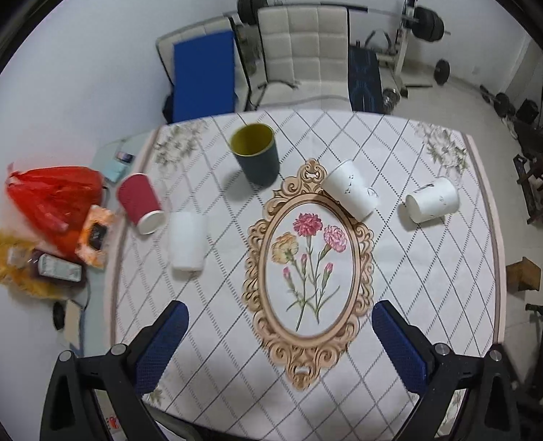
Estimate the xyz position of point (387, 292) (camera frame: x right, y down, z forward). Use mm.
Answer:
(196, 120, 324)

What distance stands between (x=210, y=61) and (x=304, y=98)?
48.8 cm

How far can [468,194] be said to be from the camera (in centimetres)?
35.2

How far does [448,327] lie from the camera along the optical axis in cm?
27.4

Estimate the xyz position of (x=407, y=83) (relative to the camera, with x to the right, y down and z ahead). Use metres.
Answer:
(1.242, -1.309, 1.497)

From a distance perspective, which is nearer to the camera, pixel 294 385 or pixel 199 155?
pixel 294 385

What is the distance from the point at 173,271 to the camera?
15.93 inches

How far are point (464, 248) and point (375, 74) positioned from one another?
1590 mm

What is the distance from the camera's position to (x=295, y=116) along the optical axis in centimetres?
49.0

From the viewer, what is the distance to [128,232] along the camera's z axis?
0.460m

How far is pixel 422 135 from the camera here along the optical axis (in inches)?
16.57

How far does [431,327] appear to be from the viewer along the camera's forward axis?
28.3cm

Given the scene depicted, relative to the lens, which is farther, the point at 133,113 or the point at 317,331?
the point at 133,113

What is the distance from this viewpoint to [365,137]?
439 millimetres

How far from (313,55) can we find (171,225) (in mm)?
1018

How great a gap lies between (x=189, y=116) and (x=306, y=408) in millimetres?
1143

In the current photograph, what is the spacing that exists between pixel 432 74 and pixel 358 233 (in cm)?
257.8

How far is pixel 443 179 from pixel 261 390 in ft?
1.637

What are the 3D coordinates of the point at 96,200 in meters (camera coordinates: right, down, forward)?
(-0.492, -0.066, 0.482)

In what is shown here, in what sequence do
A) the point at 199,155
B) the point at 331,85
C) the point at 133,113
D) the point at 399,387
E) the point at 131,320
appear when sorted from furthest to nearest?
the point at 331,85
the point at 133,113
the point at 199,155
the point at 131,320
the point at 399,387

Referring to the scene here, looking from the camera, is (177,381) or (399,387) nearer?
(399,387)

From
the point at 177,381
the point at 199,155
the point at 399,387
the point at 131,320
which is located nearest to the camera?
the point at 399,387

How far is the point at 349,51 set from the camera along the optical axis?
4.519 feet
